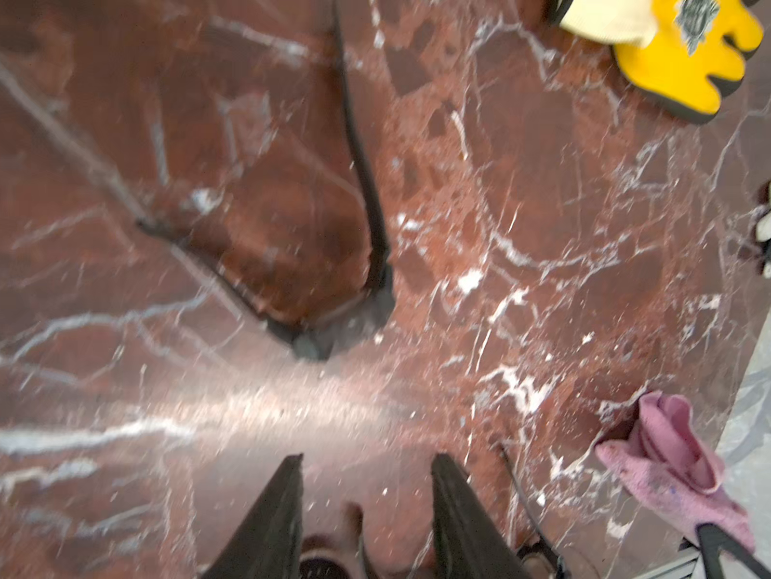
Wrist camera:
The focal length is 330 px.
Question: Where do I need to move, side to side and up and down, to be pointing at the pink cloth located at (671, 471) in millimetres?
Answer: right 300; down 209

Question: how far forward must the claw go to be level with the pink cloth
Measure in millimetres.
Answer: 147

